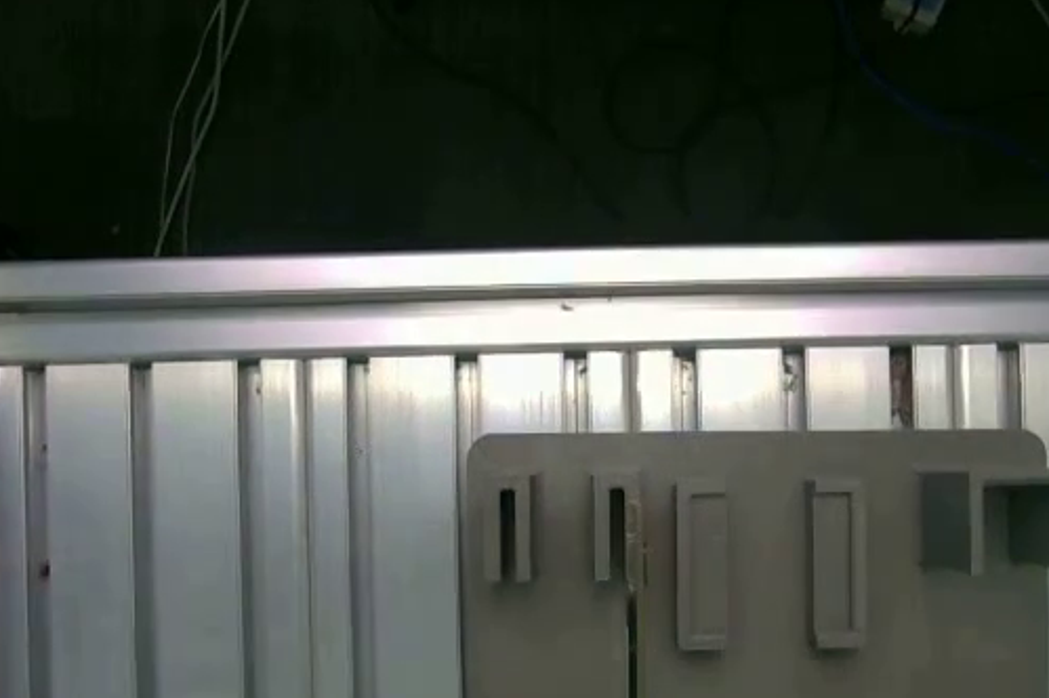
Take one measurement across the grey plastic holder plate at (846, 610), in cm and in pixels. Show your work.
True size ≈ 21.0 cm
Edges: (463, 651), (1045, 651)
Apparent size = 1045 - 463 = 582 px
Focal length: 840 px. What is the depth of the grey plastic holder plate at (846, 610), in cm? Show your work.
Distance from the camera = focal length * true size / apparent size = 840 * 21.0 / 582 = 30.3 cm
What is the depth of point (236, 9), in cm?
113.4
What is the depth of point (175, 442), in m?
0.303
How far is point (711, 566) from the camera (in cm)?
28.8
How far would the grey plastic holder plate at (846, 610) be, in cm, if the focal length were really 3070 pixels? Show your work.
Distance from the camera = focal length * true size / apparent size = 3070 * 21.0 / 582 = 110.8 cm
